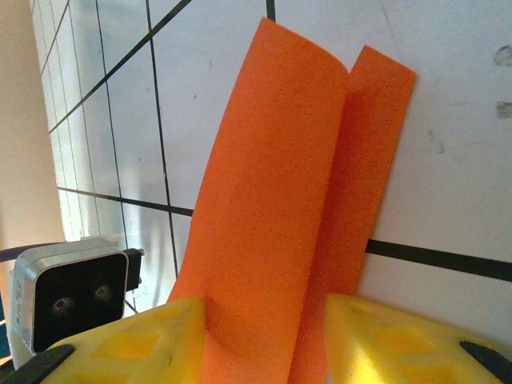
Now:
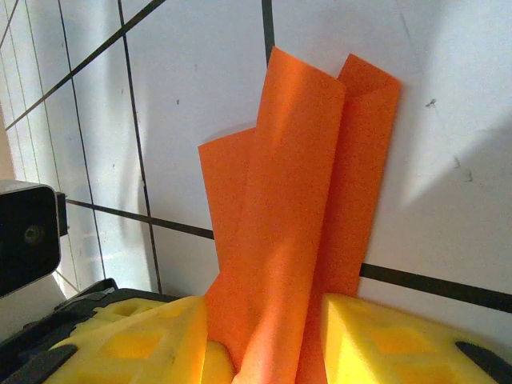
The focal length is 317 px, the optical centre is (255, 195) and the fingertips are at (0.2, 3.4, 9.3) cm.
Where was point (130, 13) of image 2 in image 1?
[157, 18]
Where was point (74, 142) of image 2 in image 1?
[106, 139]
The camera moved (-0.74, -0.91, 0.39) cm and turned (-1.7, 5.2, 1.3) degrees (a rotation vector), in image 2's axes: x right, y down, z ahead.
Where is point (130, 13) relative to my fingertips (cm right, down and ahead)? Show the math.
In image 1: (157, 18)
Lens distortion: small
Without the rotation = (157, 18) rotated by (1.7, -5.2, -1.3) degrees = (118, 2)
Disparity in x = 118 - 130 = -12 px
Pixels from centre = 118 - 255 = -137 px
Depth = (focal length · move right - pixels from centre · move ahead) / disparity = (317 · (-0.74) - (-137) · 0.39) / (-12) = (-234.58 - (-53.43)) / (-12) = -181.15 / (-12) = 15.1 cm
Right of the camera ≈ -6.1 cm
Down from the camera ≈ -8.8 cm
Offset = (right, down, depth) - fingertips = (-6.1, -8.8, 15.1) - (0.2, 3.4, 9.3) = (-6.3, -12.2, 5.8) cm
Between the fingers? no
